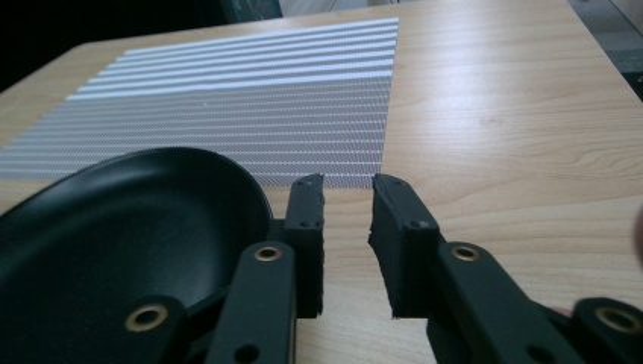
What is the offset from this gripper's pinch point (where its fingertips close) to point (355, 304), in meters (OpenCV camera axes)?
(0.009, 0.058, 0.061)

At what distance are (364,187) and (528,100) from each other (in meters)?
0.152

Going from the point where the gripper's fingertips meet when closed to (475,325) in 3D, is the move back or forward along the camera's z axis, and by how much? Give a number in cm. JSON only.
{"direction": "back", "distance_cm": 6.0}

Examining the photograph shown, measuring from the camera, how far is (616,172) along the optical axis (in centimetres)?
19.7

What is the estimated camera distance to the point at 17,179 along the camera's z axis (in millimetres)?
334

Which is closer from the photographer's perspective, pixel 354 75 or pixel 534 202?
pixel 534 202

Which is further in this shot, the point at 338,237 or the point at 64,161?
the point at 64,161

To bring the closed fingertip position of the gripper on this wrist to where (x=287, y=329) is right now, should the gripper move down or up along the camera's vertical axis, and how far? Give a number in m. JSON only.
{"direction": "down", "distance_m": 0.017}

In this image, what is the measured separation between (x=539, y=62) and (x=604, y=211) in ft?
0.548

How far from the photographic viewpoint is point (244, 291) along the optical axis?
0.059 meters

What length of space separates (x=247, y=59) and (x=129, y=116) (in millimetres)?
157

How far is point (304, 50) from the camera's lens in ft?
1.339

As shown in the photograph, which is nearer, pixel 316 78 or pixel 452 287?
pixel 452 287

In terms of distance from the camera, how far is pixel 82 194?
0.757ft

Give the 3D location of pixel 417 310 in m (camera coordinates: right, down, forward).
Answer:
(0.023, 0.031, 0.079)

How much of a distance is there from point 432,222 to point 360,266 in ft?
0.392

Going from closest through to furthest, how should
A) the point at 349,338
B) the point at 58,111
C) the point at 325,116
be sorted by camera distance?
the point at 349,338
the point at 325,116
the point at 58,111

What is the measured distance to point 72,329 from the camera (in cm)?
18.4

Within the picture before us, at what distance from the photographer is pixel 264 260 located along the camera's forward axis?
68 millimetres

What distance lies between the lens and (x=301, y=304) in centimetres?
7.9

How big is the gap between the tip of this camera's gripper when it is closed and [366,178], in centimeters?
12.5

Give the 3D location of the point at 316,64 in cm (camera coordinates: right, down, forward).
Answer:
(-0.5, -13.4, 37.5)

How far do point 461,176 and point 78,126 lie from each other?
426 mm

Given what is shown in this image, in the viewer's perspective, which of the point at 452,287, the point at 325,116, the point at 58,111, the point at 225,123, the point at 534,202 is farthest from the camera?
the point at 58,111

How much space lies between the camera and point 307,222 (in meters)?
0.076

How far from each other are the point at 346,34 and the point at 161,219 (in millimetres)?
321

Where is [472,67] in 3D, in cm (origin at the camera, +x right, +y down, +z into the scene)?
(14.2, -10.7, 30.7)
